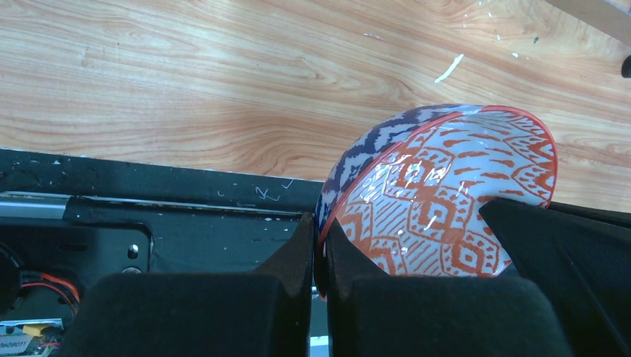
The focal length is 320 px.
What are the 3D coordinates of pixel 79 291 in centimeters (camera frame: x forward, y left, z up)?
(21.8, 16.6, -7.5)

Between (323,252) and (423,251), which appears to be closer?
(323,252)

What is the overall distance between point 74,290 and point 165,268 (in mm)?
58

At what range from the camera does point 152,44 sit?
0.652ft

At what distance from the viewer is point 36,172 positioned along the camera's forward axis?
214mm

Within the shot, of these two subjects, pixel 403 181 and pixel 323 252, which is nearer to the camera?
pixel 323 252

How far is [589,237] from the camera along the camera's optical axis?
129 mm

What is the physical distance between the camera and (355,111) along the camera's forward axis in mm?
254

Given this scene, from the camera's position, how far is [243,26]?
0.212 m

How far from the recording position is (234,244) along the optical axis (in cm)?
25.4

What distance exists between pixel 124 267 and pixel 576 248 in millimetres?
265

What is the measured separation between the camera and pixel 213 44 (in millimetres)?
209

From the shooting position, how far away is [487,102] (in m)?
0.292

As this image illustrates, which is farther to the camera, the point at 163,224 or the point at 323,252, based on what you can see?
the point at 163,224

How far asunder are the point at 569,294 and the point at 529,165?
0.059 metres

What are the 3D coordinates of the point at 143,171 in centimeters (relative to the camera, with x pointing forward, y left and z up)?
(23.1, 12.8, 0.7)

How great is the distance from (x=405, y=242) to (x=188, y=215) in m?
0.156
